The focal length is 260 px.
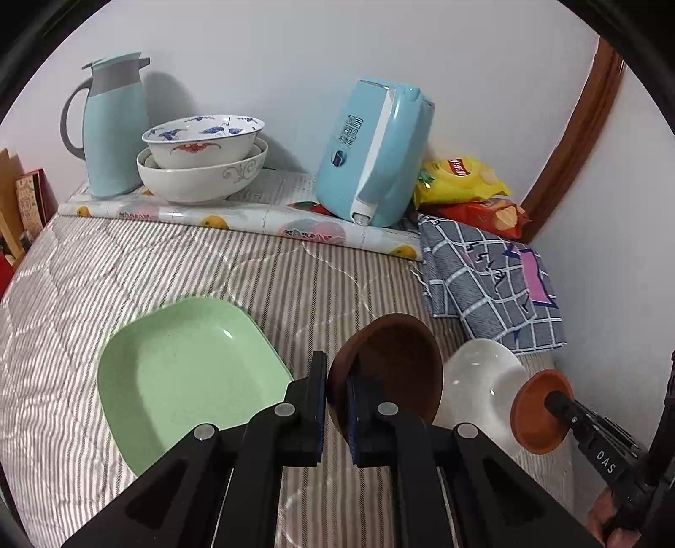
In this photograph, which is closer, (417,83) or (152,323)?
(152,323)

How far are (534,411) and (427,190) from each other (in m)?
0.339

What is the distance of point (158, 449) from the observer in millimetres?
133

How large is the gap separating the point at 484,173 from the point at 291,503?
1.672 feet

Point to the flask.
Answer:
[113, 126]

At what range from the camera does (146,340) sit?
0.173 metres

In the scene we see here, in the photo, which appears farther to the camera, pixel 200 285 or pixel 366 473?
pixel 200 285

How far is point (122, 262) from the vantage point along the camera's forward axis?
235mm

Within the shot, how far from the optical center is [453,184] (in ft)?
1.185

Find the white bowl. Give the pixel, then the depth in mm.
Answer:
[484,379], 226 mm

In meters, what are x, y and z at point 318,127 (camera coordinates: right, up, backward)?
(-0.026, 0.284, -0.378)

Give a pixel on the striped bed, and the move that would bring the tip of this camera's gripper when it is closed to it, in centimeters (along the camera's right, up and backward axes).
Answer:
[177, 269], offset (-17.4, 6.1, -12.1)

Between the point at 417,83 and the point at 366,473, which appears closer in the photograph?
the point at 366,473

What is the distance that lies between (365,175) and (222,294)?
0.703 ft

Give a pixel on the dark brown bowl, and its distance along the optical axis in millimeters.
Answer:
[396,362], 129 millimeters

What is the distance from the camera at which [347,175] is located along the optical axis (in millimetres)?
306

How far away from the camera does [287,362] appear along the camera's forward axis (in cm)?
22.5

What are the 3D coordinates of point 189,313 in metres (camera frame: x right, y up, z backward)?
(-0.121, -0.017, -0.195)

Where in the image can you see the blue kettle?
(375, 155)

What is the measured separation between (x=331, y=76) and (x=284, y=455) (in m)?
0.463

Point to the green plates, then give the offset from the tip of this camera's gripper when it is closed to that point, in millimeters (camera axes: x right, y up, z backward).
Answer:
[185, 374], offset (-121, -32, -50)

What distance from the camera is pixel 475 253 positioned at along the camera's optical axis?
1.016 ft

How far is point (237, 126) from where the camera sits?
1.108 feet
